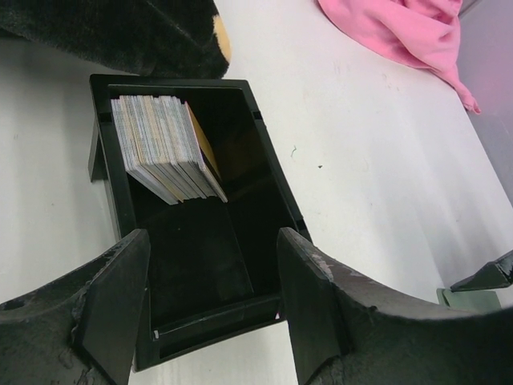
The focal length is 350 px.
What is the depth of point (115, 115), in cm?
22.0
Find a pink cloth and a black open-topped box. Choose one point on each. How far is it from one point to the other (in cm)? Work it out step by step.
Pink cloth: pixel (406, 28), depth ≈ 50.5 cm
Black open-topped box: pixel (213, 286), depth ≈ 27.0 cm
Offset in the image plane ≈ 42.2 cm
Depth offset = 50.5 - 27.0 = 23.5 cm
Total distance = sqrt(offset in the image plane^2 + depth offset^2) = sqrt(42.2^2 + 23.5^2) = 48.3 cm
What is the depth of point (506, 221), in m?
0.471
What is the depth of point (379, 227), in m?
0.370
